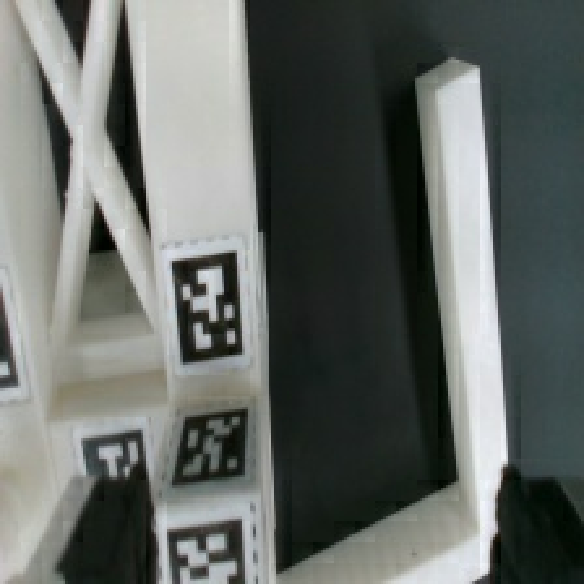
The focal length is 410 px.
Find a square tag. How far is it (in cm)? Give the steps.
Location: (204, 282)
Endpoints: (167, 310), (250, 302)
Apparent size = √((250 - 167)² + (310 - 302)²) = 83 px
Physical size ≈ 2.7 cm
Distance = focal length · physical size / apparent size = 410 · 2.7 / 83 = 13.3 cm
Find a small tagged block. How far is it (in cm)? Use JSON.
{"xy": [14, 374], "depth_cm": 14.2}
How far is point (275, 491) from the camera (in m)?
0.26
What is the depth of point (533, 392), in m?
0.26
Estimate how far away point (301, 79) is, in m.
0.21
